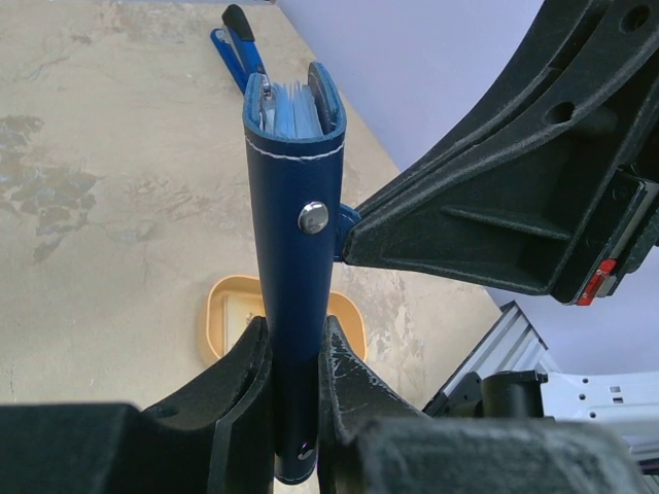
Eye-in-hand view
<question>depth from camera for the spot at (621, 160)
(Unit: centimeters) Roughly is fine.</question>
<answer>14 centimeters</answer>
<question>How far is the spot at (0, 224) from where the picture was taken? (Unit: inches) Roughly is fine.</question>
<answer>16 inches</answer>
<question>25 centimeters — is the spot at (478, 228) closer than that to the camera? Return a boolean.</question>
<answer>true</answer>
